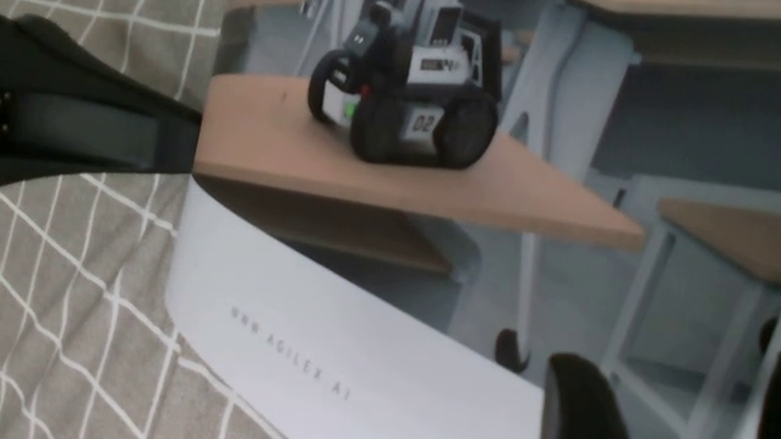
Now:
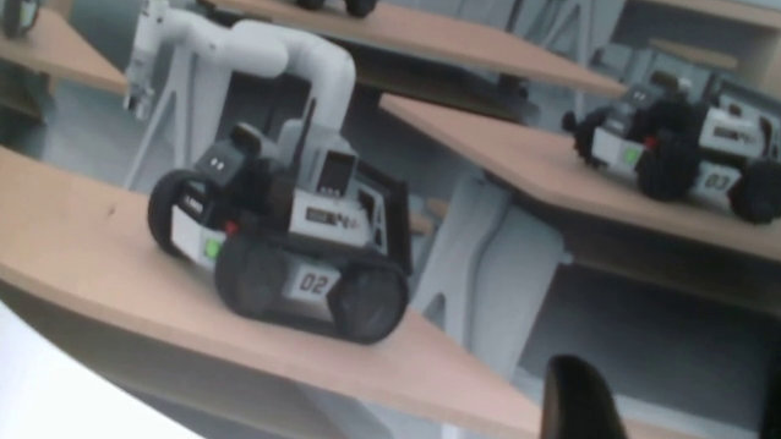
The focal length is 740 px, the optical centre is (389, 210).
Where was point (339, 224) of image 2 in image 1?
[445, 68]
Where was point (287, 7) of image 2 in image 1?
out of view
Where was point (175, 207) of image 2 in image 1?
[327, 81]
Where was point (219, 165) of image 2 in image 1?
[360, 40]
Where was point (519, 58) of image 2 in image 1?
out of view
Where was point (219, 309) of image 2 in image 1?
[352, 161]
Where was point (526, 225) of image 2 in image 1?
[601, 36]
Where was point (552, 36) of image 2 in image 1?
out of view
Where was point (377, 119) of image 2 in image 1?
out of view
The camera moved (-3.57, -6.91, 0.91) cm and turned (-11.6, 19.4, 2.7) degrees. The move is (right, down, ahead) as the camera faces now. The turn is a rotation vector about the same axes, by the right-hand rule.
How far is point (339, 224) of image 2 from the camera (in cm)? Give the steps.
Match in image 1: (445, 68)
Lens distortion: small
Without the rotation = (445, 68) rotated by (11.6, -19.4, -2.7) degrees = (173, -102)
Parallax in y = -102 - 224 = -326 px
Pixels from centre = -102 - 210 = -312 px
Depth = (focal length * move down - pixels from centre * move ahead) / parallax = (740 * (-6.91) - (-312) * 0.91) / (-326) = (-5113.4 - (-283.92)) / (-326) = -4829.48 / (-326) = 14.8 cm
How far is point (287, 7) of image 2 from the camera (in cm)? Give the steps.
Match in image 1: out of view, so can't triangulate
Depth by eye ~ 14.6 cm
